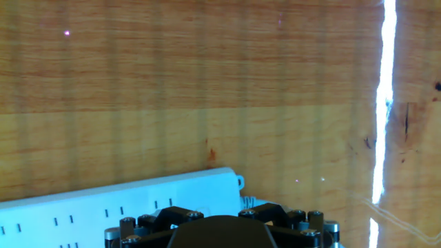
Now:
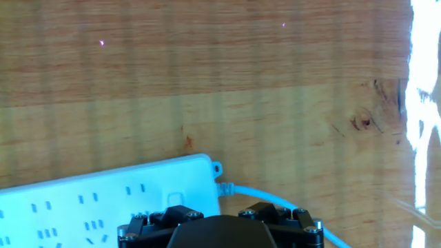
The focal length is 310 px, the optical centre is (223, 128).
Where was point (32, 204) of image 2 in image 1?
[54, 218]
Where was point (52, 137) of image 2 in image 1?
[72, 146]
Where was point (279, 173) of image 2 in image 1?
[296, 187]
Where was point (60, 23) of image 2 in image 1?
[88, 27]
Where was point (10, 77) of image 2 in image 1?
[28, 81]
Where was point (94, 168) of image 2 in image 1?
[115, 179]
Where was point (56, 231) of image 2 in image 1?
[77, 245]
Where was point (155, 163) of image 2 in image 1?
[181, 176]
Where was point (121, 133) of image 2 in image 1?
[145, 144]
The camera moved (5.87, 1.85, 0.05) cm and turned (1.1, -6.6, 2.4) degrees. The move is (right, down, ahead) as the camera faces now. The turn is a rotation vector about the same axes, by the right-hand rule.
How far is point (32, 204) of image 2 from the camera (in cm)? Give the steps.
In image 1: (54, 218)
Lens distortion: small
Without the rotation = (54, 218) rotated by (-1.1, 6.6, -2.4) degrees = (101, 226)
Parallax in x = 101 - 32 = 69 px
Pixels from centre = 101 - 223 = -122 px
Depth = (focal length * move right - pixels from centre * move ahead) / parallax = (310 * 5.87 - (-122) * 0.05) / 69 = (1819.7 - (-6.1)) / 69 = 1825.8 / 69 = 26.5 cm
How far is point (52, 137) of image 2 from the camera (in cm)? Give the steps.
In image 1: (72, 146)
Lens distortion: small
Without the rotation = (72, 146) rotated by (-1.1, 6.6, -2.4) degrees = (115, 156)
Parallax in x = 115 - 52 = 63 px
Pixels from centre = 115 - 223 = -108 px
Depth = (focal length * move right - pixels from centre * move ahead) / parallax = (310 * 5.87 - (-108) * 0.05) / 63 = (1819.7 - (-5.4)) / 63 = 1825.1 / 63 = 29.0 cm
